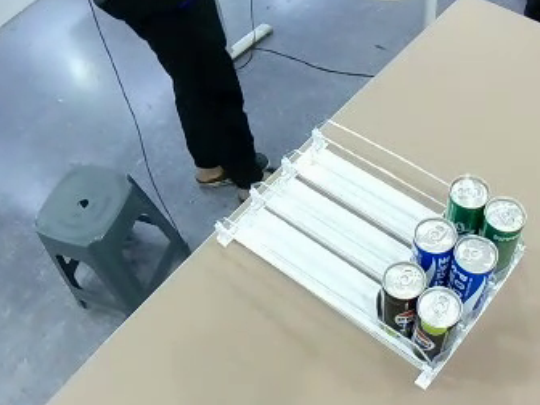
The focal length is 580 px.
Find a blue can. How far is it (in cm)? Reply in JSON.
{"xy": [434, 240], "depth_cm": 65.7}
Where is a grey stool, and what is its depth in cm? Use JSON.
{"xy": [92, 211], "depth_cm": 154.3}
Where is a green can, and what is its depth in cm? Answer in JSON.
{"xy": [502, 212], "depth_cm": 66.1}
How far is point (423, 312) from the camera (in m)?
0.63
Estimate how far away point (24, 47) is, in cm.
274.5
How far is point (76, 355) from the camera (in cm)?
180.0
